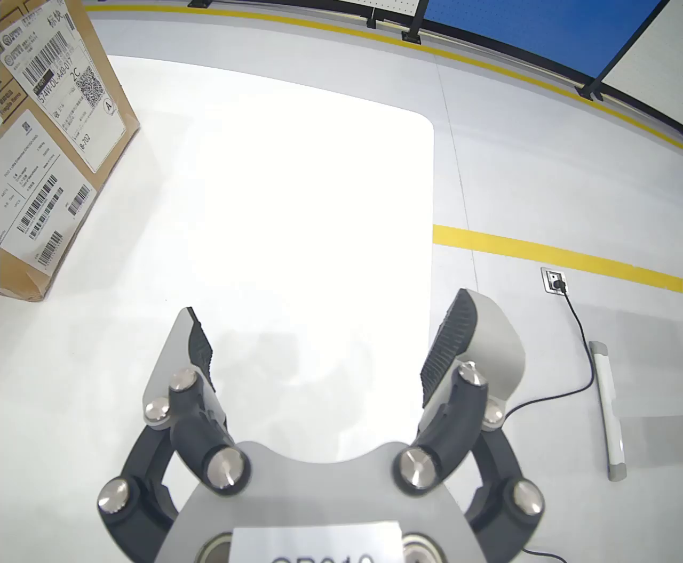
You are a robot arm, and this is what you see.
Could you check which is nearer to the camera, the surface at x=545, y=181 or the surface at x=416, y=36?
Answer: the surface at x=545, y=181
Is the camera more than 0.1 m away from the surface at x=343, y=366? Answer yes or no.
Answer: yes
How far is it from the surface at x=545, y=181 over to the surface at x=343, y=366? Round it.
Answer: 1.6 m
